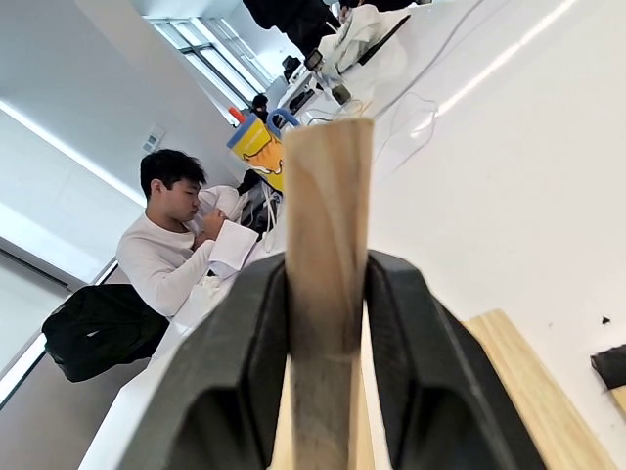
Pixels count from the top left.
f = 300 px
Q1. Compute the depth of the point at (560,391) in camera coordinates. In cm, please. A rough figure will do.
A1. 15

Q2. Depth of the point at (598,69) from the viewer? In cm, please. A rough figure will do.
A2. 28

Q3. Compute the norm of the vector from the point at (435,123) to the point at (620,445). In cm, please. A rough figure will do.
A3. 44

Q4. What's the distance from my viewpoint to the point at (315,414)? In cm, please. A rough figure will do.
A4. 9

